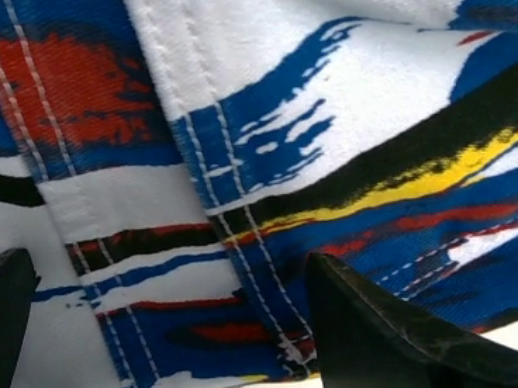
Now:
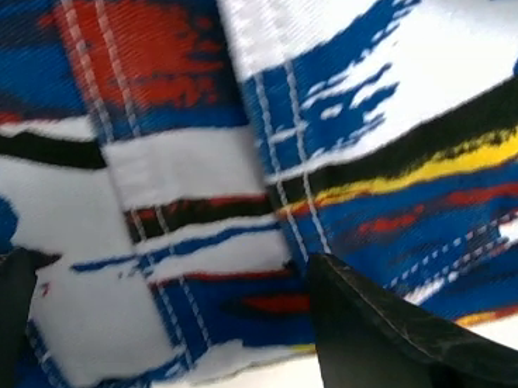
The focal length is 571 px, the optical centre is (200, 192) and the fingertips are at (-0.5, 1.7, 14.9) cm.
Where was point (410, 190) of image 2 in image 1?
[356, 217]
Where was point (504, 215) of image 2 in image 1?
[453, 239]
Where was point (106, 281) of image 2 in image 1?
[53, 312]
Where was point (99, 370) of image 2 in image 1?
out of view
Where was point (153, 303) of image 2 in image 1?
[101, 335]
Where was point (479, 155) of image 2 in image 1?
[422, 182]
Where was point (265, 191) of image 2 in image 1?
[208, 222]
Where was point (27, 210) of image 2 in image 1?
out of view
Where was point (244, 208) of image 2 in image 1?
[189, 238]
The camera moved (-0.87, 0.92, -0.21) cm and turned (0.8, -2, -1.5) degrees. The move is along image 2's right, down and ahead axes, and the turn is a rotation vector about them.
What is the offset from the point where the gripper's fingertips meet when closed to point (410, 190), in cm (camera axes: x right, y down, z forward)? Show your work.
Same point in image 1: (356, 217)
Lens distortion: small
Without the rotation = (356, 217) rotated by (-0.8, 2, 1.5) degrees = (377, 230)
Parallax in y = 230 - 190 = 40 px
Pixels from centre = 230 - 192 = 38 px
Depth = (focal length * move down - pixels from centre * move ahead) / parallax = (571 * 0.92 - 38 * (-0.21)) / 40 = (525.32 - (-7.98)) / 40 = 533.3 / 40 = 13.3 cm
Right of the camera = (x - centre x) * depth / focal length = (410 - 200) * 13.3 / 571 = 4.9 cm
Down from the camera = (y - centre y) * depth / focal length = (190 - 192) * 13.3 / 571 = 0.0 cm
Offset = (right, down, depth) - fingertips = (4.9, 0.0, 13.3) - (-0.5, 1.7, 14.9) = (5.4, -1.7, -1.6) cm
Between the fingers? no
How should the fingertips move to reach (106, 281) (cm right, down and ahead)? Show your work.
Same point in image 1: (53, 312)
Lens distortion: small
Without the rotation = (53, 312) rotated by (-0.8, 2, 1.5) degrees = (71, 316)
Parallax in x = 71 - 106 = -35 px
Pixels from centre = 71 - 200 = -129 px
Depth = (focal length * move right - pixels from centre * move ahead) / parallax = (571 * (-0.87) - (-129) * (-0.21)) / (-35) = (-496.77 - 27.09) / (-35) = -523.86 / (-35) = 15.0 cm
Right of the camera = (x - centre x) * depth / focal length = (106 - 200) * 15.0 / 571 = -2.5 cm
Down from the camera = (y - centre y) * depth / focal length = (281 - 192) * 15.0 / 571 = 2.3 cm
Offset = (right, down, depth) - fingertips = (-2.5, 2.3, 15.0) - (-0.5, 1.7, 14.9) = (-2.0, 0.6, 0.1) cm
Between the fingers? yes
